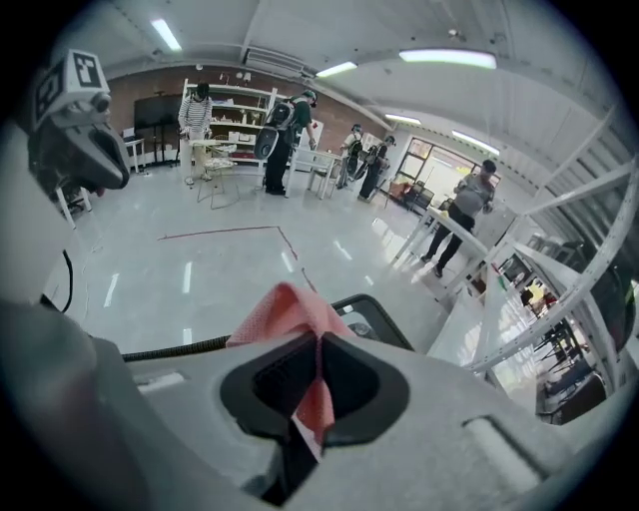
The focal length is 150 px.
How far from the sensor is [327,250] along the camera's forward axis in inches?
62.25

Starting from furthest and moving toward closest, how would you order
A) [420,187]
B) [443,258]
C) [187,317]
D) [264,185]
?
1. [420,187]
2. [264,185]
3. [443,258]
4. [187,317]

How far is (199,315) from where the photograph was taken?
721mm

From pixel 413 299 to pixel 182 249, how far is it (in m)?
2.235

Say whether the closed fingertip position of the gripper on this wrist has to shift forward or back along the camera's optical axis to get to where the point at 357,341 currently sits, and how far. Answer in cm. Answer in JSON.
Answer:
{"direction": "back", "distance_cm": 2.1}

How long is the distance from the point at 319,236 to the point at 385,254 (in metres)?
0.921

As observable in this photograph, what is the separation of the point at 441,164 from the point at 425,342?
18.030 ft

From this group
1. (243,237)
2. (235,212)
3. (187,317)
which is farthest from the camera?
(235,212)

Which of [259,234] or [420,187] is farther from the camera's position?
[420,187]

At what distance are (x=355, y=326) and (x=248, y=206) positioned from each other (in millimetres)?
2005

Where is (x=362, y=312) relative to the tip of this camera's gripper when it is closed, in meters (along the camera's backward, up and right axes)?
(-0.206, -0.072, 0.099)

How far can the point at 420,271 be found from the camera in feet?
6.038

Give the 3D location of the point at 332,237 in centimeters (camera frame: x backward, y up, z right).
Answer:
(-180.9, 23.5, 14.6)

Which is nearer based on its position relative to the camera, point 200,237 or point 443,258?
point 200,237

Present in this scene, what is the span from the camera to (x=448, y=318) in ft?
3.524

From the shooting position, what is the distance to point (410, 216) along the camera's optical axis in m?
4.027

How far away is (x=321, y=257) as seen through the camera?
4.795 feet

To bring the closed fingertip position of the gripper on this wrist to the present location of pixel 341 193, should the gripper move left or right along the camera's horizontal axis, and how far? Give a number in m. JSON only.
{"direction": "right", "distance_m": 0.505}

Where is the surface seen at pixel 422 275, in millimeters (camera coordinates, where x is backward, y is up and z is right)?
(-1786, -265, 1369)

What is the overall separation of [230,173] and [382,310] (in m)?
3.547

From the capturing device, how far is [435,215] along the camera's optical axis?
1389 mm

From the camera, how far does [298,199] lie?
93.73 inches

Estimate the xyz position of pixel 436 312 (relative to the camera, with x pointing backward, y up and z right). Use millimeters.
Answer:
(-1325, -610, 1247)

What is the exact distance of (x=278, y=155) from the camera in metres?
1.910

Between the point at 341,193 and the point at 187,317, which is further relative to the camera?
the point at 341,193

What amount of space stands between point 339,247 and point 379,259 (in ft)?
1.705

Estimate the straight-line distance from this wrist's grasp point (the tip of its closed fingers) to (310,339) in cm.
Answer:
1.3
